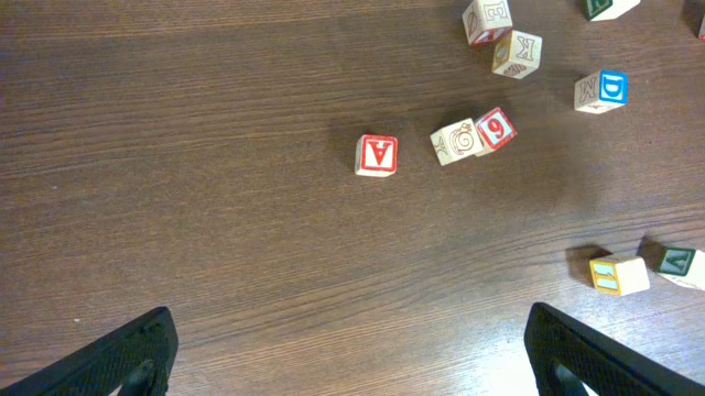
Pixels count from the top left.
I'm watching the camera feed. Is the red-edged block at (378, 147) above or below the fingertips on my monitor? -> above
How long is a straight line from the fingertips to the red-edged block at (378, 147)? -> approx. 21.4 cm
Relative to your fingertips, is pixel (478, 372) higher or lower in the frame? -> lower
